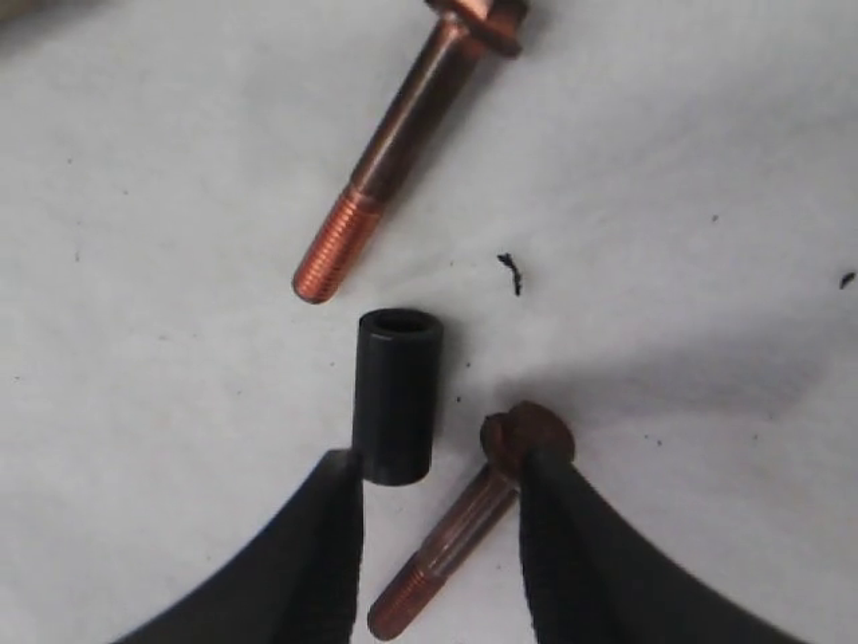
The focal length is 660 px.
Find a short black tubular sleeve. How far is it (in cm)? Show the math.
Location: (398, 395)
Edges: (391, 486), (402, 309)
Apparent size = √((402 − 391)² + (486 − 309)²) = 177 px
Actual size ≈ 3.8 cm
Distance = focal length × actual size / apparent size = 660 × 3.8 / 177 = 14.2 cm
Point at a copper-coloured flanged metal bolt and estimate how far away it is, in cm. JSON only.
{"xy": [409, 149], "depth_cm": 12.6}
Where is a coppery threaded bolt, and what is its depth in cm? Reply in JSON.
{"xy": [463, 538], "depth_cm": 14.8}
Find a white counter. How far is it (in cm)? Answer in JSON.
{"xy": [697, 269], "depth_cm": 12.7}
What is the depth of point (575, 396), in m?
0.140
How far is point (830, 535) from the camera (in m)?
0.133
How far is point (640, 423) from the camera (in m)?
0.138
